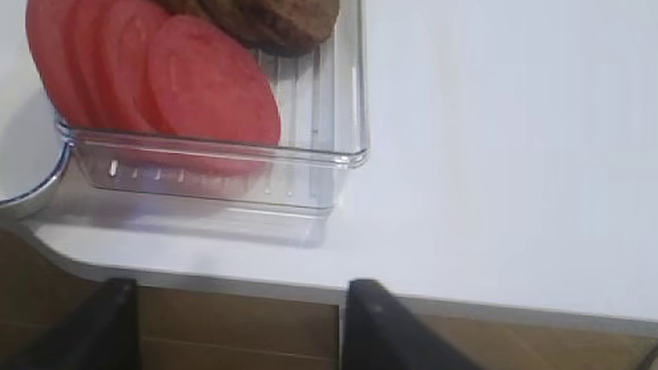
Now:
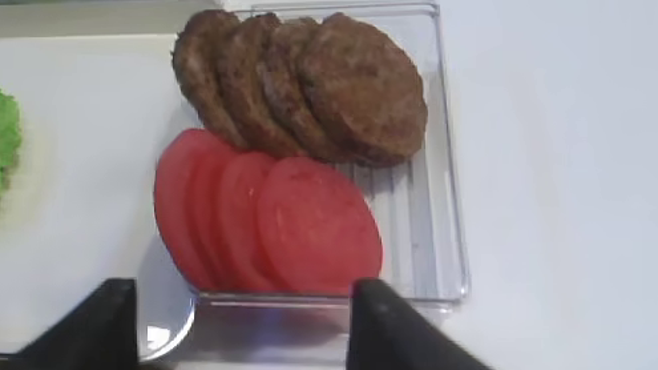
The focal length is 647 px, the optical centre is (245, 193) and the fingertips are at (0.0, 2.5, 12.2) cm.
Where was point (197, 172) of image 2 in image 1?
out of view
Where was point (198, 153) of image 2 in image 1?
out of view
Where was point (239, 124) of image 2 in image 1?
out of view
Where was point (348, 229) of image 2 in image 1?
[248, 101]
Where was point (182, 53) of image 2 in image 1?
out of view
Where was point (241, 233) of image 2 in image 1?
[127, 72]
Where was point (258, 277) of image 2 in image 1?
[142, 121]
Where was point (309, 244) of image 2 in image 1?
[203, 101]
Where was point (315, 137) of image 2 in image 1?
[220, 0]
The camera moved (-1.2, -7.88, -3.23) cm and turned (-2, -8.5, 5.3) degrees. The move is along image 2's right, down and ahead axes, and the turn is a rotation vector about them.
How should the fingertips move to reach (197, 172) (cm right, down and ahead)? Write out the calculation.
Same point in image 1: out of view, so can't triangulate
Depth ≈ 31.8 cm
Right of the camera = (x - centre x) · depth / focal length = (197 - 245) · 31.8 / 647 = -2.4 cm
Down from the camera = (y - centre y) · depth / focal length = (172 - 193) · 31.8 / 647 = -1.0 cm
From the fingertips = (right, down, depth) - fingertips = (-2.4, -1.0, 31.8) - (0.0, 2.5, 12.2) = (-2.4, -3.5, 19.6) cm
Is that point where the fingertips would close? no
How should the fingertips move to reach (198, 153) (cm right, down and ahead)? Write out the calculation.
Same point in image 1: out of view, so can't triangulate
Depth ≈ 32.5 cm
Right of the camera = (x - centre x) · depth / focal length = (198 - 245) · 32.5 / 647 = -2.4 cm
Down from the camera = (y - centre y) · depth / focal length = (153 - 193) · 32.5 / 647 = -2.0 cm
From the fingertips = (right, down, depth) - fingertips = (-2.4, -2.0, 32.5) - (0.0, 2.5, 12.2) = (-2.4, -4.5, 20.3) cm
Is that point where the fingertips would close? no
